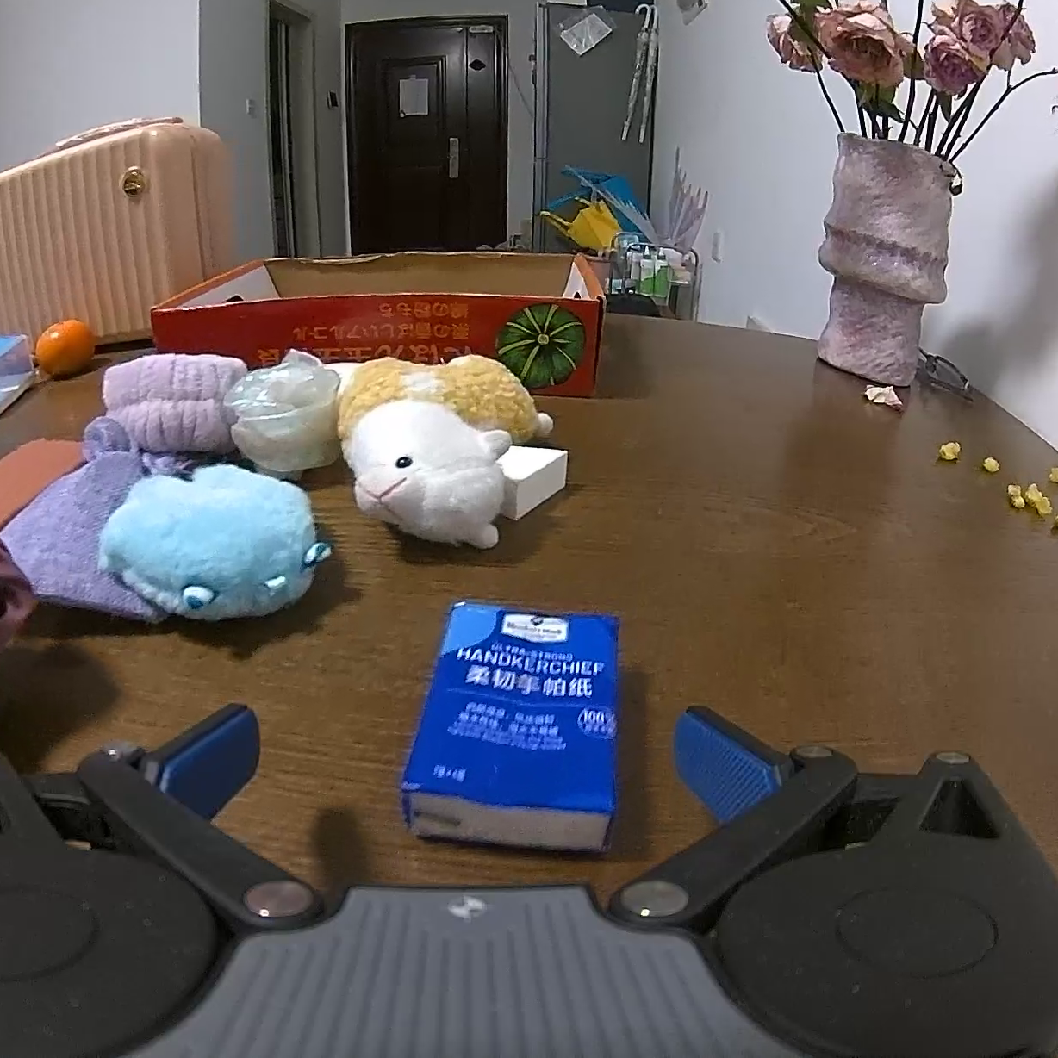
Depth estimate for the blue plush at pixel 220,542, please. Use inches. 8.4 inches
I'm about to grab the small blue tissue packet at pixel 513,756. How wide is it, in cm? 5.0 centimeters
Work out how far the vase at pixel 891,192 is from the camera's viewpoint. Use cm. 40.8 centimeters
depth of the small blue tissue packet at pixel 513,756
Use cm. 15.5 centimeters
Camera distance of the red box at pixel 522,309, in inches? 15.5 inches
